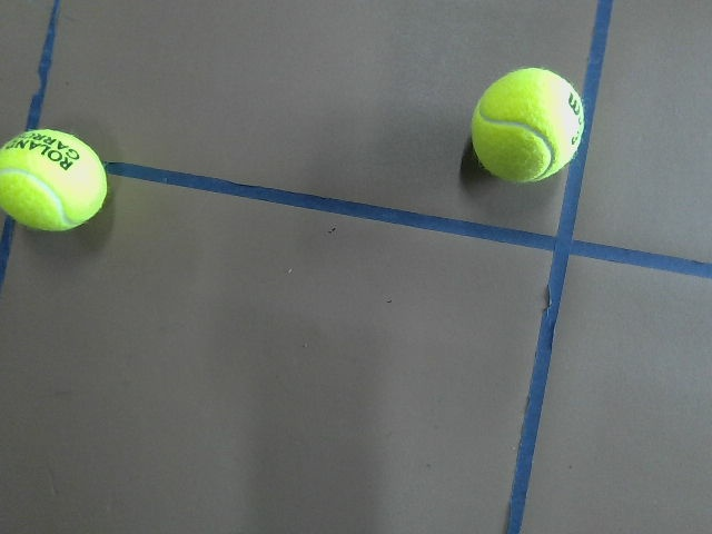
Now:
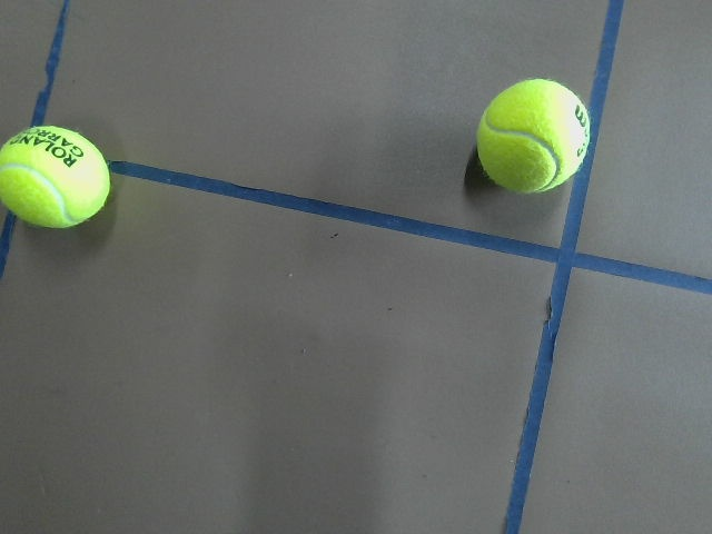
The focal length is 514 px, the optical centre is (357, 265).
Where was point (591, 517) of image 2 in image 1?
[593, 501]
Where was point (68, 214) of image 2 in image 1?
[66, 216]
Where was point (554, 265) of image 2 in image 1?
[551, 253]
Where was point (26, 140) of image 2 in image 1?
[21, 145]
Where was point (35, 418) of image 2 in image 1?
[41, 420]
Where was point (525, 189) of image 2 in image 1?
[521, 179]
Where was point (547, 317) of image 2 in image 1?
[546, 305]
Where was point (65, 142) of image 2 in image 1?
[60, 146]
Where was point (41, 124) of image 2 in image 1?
[36, 127]
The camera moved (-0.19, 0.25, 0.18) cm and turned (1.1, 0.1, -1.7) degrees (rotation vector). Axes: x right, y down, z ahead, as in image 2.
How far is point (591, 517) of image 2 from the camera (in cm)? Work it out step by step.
Match in image 1: (593, 501)
Lens distortion: small
Corrected for the turn = (593, 501) rotated by (-1.1, -0.1, 1.7) degrees = (587, 520)
Parallax in x = 587 − 591 = -4 px, too small to triangulate
Depth by eye ≈ 33.8 cm
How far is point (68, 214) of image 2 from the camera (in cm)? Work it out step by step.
Match in image 1: (66, 216)
Lens distortion: small
Corrected for the turn = (66, 216) rotated by (-1.1, -0.1, 1.7) degrees = (67, 217)
Parallax in y = 217 − 214 = 3 px, too small to triangulate
Depth by eye ≈ 33.8 cm
